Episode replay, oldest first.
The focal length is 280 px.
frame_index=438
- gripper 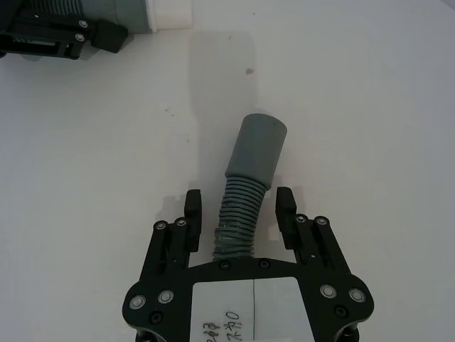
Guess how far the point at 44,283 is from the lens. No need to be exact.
Close to 15cm.
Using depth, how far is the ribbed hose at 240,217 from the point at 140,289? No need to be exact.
roughly 7cm
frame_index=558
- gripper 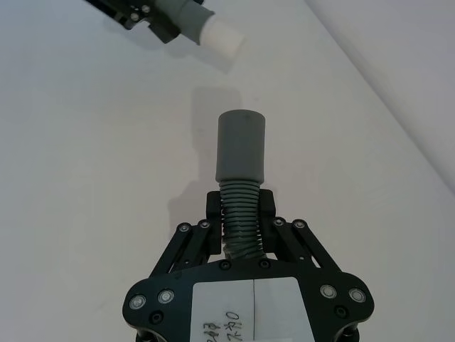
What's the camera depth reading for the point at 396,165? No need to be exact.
It's 30cm away.
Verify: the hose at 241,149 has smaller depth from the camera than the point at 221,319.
No
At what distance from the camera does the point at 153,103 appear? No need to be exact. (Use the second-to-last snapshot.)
18cm, roughly.
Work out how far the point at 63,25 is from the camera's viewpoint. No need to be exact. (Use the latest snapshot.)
28cm.
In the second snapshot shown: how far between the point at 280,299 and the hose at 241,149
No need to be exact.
My estimate is 9cm.
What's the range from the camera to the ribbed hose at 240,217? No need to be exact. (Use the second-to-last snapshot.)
Close to 15cm.
